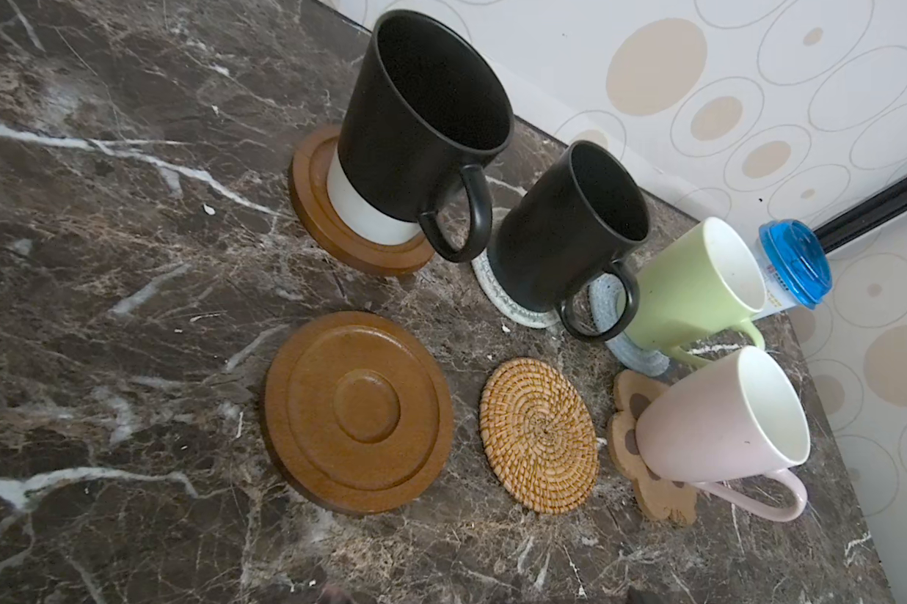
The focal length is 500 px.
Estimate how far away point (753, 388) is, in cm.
35.7
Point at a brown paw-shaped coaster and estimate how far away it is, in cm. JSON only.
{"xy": [663, 497], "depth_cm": 40.0}
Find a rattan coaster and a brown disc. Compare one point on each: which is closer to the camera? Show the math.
Rattan coaster: at (536, 424), depth ≈ 35.3 cm
Brown disc: at (359, 426), depth ≈ 27.4 cm
Comparison: 27.4 < 35.3
Closer: brown disc
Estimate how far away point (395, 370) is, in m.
0.298
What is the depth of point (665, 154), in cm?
62.7
